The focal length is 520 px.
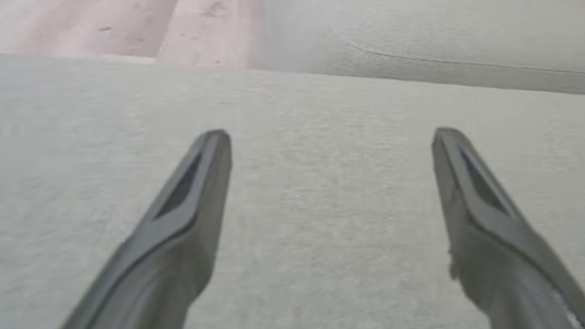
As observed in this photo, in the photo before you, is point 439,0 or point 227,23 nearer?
point 439,0

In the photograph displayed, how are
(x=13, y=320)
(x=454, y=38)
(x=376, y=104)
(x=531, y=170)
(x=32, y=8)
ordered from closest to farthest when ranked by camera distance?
(x=13, y=320), (x=531, y=170), (x=376, y=104), (x=454, y=38), (x=32, y=8)

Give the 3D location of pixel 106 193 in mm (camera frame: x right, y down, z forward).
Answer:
(-89, 13, 257)

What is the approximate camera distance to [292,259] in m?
0.23

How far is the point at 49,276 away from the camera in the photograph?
215 millimetres

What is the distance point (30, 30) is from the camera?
1255 mm

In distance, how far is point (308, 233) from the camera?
0.25 meters

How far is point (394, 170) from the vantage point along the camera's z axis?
29.2 cm

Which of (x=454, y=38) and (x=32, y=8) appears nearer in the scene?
(x=454, y=38)

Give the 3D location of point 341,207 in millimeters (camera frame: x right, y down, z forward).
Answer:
(25, 21, 263)

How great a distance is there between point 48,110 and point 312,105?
166 mm

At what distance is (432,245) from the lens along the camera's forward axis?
0.25 metres

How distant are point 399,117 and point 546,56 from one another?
360 millimetres

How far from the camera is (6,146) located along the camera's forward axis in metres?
0.28

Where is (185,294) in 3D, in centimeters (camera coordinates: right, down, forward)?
(-1.6, 1.9, 8.1)

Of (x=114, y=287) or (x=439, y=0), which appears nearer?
(x=114, y=287)

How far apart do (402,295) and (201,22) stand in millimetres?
1315

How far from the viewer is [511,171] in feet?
1.00

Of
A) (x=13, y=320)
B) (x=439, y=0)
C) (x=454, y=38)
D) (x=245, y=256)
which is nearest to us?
(x=13, y=320)

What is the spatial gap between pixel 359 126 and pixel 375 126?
0.036 feet

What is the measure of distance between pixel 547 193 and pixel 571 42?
43.3 cm

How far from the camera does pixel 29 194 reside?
0.25 meters
